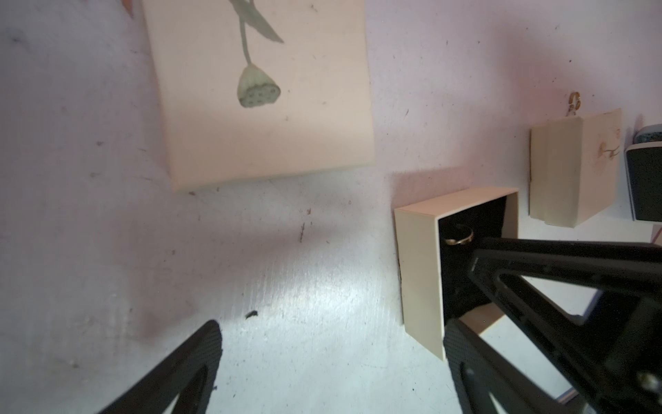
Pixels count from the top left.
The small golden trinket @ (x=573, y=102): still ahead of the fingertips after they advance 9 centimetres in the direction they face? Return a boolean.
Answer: True
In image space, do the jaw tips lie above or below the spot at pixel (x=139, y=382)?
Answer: Above
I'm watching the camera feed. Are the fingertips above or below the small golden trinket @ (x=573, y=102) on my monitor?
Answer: Below
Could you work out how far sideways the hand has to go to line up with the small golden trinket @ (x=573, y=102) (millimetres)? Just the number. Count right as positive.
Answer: 262
